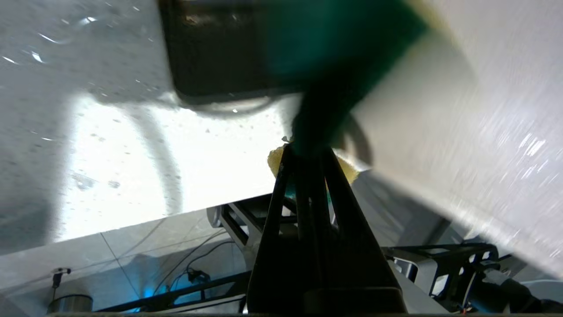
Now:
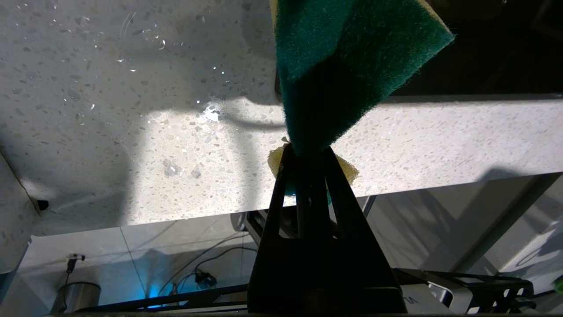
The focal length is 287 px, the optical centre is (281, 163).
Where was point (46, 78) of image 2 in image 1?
out of view
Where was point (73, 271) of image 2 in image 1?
[59, 285]
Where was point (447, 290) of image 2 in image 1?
[413, 264]
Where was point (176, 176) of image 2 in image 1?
[92, 189]
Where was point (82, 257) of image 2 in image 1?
[68, 270]
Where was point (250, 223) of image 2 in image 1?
[225, 219]
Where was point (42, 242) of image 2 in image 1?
[22, 261]
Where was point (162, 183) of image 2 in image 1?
[79, 198]
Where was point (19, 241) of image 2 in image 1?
out of view
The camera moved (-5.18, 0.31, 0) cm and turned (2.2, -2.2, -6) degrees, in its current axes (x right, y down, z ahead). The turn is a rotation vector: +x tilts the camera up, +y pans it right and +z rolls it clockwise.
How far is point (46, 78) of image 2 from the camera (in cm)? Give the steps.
Same point in image 1: out of view, so can't triangulate
Estimated depth ≈ 14.4 cm
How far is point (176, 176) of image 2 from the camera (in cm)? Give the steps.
Same point in image 1: (92, 189)
Lens distortion: small
Without the rotation = (92, 189) rotated by (-2.2, 2.2, 6) degrees = (105, 180)
Disparity in x = 105 - 176 = -71 px
Pixels from centre = 105 - 281 = -176 px
Depth = (focal length × move right - pixels from centre × move ahead) / disparity = (287 × (-5.18) - (-176) × 0) / (-71) = (-1486.66 - 0) / (-71) = -1486.66 / (-71) = 20.9 cm
